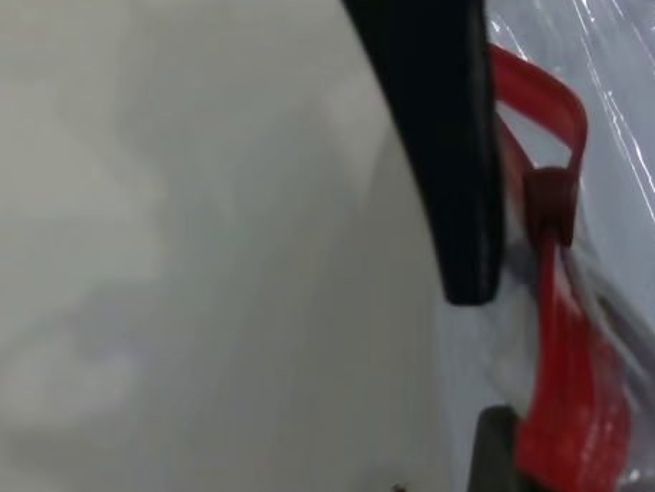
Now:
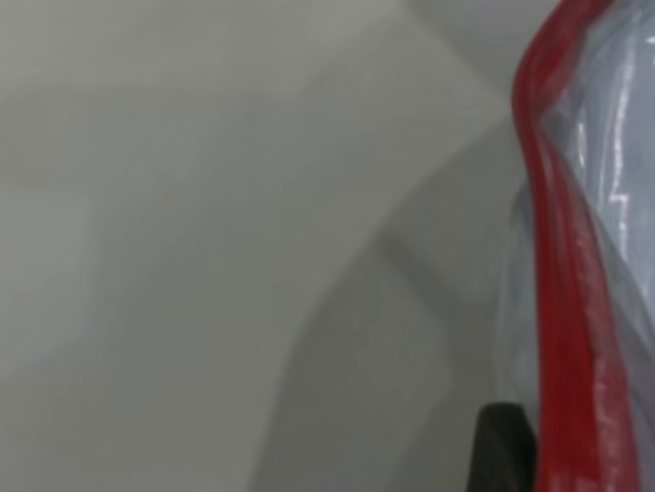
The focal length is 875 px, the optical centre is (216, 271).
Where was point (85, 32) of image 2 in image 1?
out of view
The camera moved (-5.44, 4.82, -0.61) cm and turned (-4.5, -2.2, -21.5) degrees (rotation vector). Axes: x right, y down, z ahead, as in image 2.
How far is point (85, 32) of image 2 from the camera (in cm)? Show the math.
In image 1: out of view, so can't triangulate
Depth by eye ≈ 29.2 cm
